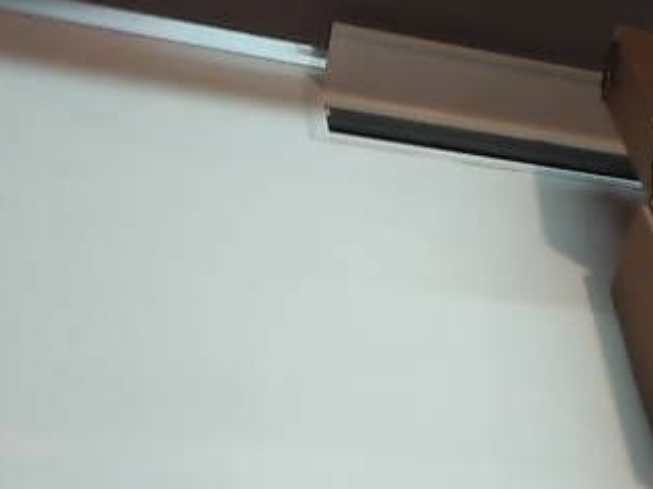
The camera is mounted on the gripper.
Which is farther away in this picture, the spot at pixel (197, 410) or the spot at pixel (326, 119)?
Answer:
spot at pixel (326, 119)
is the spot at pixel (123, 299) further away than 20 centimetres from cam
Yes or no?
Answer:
yes
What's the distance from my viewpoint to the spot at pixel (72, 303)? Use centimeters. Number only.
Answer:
45.0
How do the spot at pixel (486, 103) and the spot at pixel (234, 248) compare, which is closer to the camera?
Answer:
spot at pixel (234, 248)
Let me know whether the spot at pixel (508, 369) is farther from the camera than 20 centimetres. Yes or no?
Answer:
yes
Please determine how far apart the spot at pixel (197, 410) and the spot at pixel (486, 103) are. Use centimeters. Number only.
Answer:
46.9
